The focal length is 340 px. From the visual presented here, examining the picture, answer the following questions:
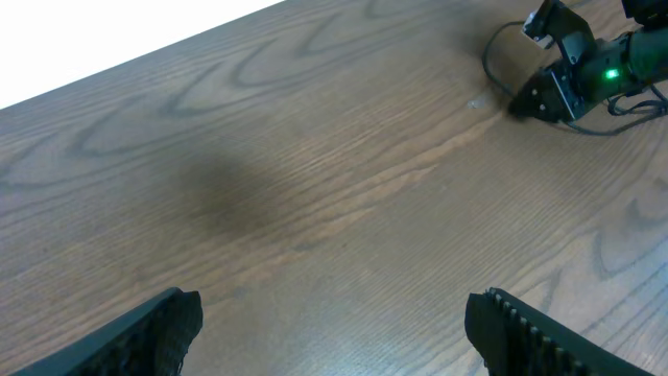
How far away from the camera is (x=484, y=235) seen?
398 mm

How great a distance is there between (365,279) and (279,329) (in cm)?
10.2

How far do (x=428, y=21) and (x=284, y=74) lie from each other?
0.255 m

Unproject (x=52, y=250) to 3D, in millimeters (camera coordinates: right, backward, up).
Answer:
(-295, -348, -64)

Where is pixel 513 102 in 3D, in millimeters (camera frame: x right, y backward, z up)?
(245, -468, 119)

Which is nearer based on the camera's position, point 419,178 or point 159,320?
point 159,320

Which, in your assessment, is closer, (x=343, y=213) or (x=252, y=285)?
(x=252, y=285)

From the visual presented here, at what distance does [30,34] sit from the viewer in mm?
368

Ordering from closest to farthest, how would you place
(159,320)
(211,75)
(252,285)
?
(159,320) → (252,285) → (211,75)

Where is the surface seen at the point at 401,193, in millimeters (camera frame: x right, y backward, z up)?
(78, -411, -6)

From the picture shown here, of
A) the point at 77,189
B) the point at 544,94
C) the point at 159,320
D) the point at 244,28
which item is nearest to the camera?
the point at 159,320

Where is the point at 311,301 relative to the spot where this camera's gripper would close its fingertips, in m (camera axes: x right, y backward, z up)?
(-0.025, -0.256, -0.083)

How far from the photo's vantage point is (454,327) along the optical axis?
353 millimetres

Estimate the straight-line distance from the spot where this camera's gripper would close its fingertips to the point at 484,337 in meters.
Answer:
0.044

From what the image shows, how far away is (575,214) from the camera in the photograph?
421 millimetres

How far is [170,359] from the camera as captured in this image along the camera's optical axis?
88 mm

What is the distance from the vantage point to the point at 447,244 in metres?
0.390

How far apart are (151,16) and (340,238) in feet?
1.209

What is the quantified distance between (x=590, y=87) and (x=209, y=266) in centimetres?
45.5

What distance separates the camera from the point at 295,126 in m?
0.436

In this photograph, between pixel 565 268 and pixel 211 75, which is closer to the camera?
pixel 565 268

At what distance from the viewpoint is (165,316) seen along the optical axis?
8.4 cm

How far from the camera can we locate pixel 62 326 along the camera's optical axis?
0.320m

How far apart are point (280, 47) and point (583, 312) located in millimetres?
507

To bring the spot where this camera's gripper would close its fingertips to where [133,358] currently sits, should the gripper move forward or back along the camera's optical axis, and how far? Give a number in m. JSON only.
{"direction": "back", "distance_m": 0.024}

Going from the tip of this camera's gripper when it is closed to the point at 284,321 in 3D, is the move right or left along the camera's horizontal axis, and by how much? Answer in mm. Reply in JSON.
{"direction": "left", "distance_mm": 52}

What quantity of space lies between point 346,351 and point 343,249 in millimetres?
103
